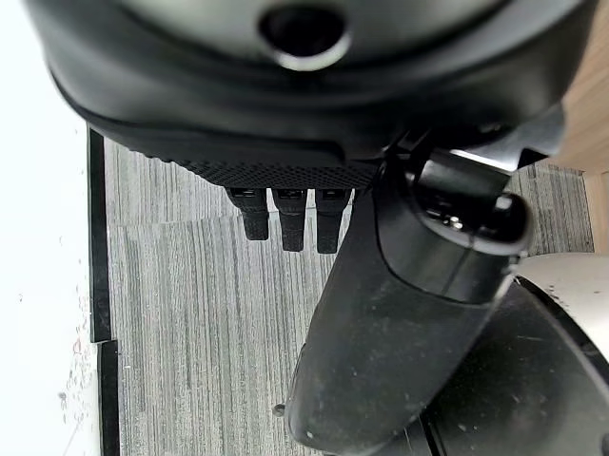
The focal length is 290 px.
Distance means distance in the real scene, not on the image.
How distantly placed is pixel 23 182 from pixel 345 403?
839mm

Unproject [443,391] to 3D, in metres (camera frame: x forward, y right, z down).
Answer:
(0.097, 0.042, 0.052)

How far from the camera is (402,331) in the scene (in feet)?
0.266

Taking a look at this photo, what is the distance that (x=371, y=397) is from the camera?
0.332ft

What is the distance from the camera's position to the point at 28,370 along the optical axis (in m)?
0.563

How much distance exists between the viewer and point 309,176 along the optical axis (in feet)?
0.258

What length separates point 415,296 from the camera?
2.91 inches

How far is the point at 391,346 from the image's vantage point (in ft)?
0.279

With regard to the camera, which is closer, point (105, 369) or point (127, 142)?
point (127, 142)

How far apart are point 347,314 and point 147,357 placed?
831 millimetres

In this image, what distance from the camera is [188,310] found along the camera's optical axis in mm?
734

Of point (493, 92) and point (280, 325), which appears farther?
point (280, 325)

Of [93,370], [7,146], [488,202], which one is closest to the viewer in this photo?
[488,202]

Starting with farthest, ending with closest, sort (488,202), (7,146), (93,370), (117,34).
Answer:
(93,370) > (7,146) > (488,202) > (117,34)

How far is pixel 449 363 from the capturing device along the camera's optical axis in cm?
8.4

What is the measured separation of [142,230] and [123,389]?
16.15 inches

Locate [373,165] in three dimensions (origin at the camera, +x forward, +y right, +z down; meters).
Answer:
(0.072, 0.014, -0.018)

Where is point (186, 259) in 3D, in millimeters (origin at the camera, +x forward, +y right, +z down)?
(747, -344, 55)

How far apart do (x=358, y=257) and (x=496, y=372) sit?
57mm

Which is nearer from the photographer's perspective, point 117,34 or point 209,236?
point 117,34

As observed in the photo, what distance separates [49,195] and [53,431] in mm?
519

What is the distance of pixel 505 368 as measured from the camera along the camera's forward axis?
87 mm

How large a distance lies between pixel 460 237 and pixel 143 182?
891 mm
